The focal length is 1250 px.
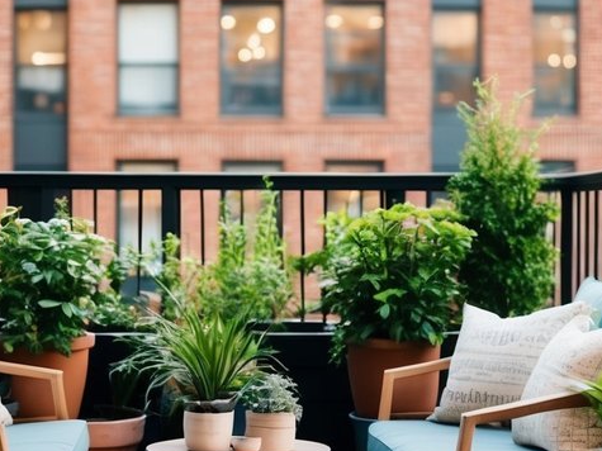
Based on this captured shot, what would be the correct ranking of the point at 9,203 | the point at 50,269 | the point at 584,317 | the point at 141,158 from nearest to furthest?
the point at 584,317, the point at 50,269, the point at 9,203, the point at 141,158

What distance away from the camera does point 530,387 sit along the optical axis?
3430 millimetres

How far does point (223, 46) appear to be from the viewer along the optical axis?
1402cm

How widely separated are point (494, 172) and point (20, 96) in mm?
9844

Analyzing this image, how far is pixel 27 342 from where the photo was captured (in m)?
4.14

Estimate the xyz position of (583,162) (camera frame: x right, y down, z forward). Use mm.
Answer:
(3244, -725, 15023)

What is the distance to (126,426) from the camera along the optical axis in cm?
420

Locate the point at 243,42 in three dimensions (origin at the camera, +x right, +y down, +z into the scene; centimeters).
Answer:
(-65, -205, 1407)

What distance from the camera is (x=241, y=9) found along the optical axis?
14067 millimetres

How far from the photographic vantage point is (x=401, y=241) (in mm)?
4470

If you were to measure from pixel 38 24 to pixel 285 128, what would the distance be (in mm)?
3028

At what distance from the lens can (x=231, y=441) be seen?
338cm

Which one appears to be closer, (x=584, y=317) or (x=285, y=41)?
(x=584, y=317)

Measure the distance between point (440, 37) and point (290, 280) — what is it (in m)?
10.1

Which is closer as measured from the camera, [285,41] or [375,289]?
[375,289]

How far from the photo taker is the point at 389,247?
176 inches

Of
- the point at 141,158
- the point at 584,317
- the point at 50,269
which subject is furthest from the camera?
the point at 141,158

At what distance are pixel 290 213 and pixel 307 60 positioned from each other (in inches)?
68.0

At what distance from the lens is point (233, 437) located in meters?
3.42

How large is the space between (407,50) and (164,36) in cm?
274

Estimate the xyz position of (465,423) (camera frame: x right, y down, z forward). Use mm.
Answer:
(378, 461, 2961)

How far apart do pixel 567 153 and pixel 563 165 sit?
26 centimetres

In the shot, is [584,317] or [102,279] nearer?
[584,317]
